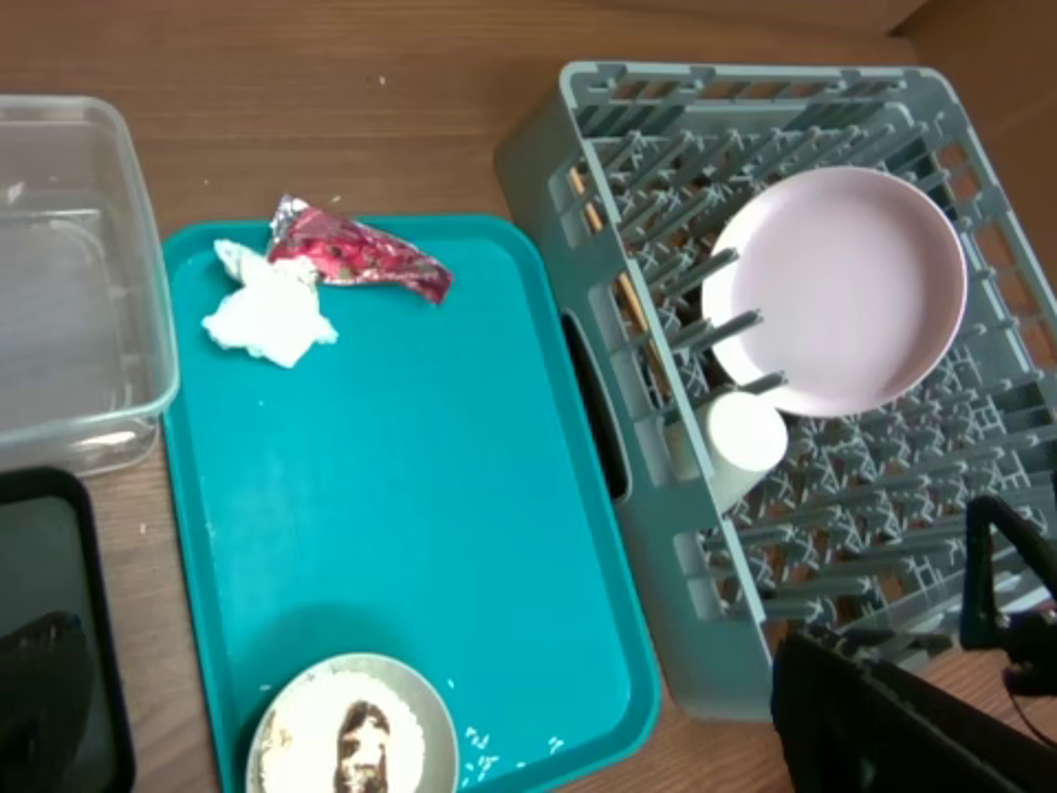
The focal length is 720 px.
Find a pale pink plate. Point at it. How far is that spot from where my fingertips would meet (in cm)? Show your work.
Where the fingertips would meet: at (428, 651), depth ~ 9.5 cm
Pale pink plate: at (846, 272), depth ~ 54.0 cm
Forward = object depth - fingertip depth = 54.0 - 9.5 = 44.5 cm
Right of the fingertips ~ 31.3 cm
Down from the fingertips ~ -13.0 cm
Total distance = sqrt(forward**2 + right**2 + down**2) = sqrt(44.5**2 + 31.3**2 + (-13.0)**2) = 55.9 cm
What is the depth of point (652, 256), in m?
0.631
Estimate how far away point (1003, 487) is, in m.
0.697
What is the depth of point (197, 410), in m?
0.463
